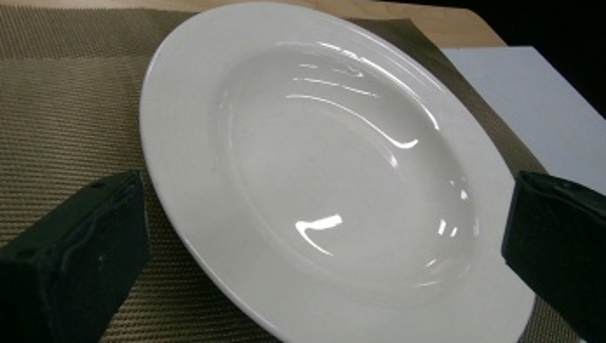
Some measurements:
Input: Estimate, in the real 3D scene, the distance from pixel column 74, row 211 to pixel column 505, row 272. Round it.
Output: 19 centimeters
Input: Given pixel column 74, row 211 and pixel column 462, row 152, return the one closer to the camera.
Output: pixel column 74, row 211
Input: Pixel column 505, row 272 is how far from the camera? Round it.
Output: 19 centimeters
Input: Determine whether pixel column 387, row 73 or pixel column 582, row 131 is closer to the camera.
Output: pixel column 387, row 73
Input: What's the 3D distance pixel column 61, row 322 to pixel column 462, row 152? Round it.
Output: 23 centimeters
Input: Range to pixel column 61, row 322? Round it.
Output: 6 centimeters
